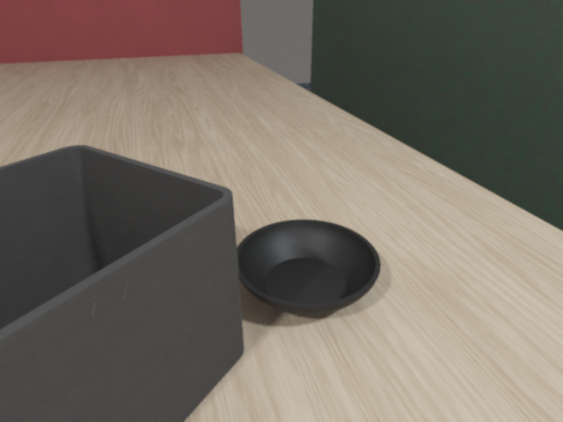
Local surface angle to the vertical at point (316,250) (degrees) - 48 deg
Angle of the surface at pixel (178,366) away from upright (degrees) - 0 deg
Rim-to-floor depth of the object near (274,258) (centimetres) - 2.2 cm
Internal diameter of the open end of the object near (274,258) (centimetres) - 8.9 cm
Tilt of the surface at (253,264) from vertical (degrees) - 43 deg
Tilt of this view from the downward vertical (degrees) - 61 deg
